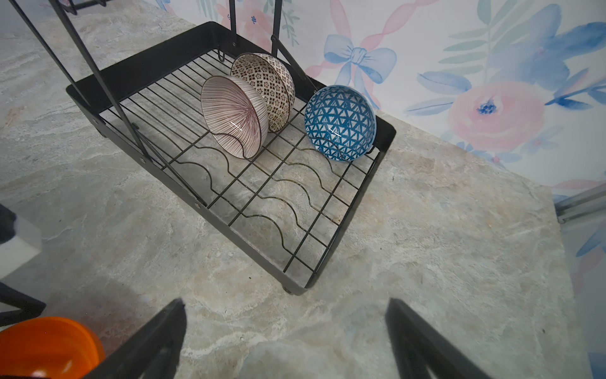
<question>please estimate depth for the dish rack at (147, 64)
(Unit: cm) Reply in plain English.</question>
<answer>Depth: 36 centimetres.</answer>
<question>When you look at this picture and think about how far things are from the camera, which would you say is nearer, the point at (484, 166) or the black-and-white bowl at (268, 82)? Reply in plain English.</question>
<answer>The closer one is the black-and-white bowl at (268, 82).</answer>
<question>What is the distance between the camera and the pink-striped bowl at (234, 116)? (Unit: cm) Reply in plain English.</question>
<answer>I'd estimate 35 centimetres.</answer>
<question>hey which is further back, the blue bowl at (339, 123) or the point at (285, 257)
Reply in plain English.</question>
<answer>The blue bowl at (339, 123) sits farther back.</answer>
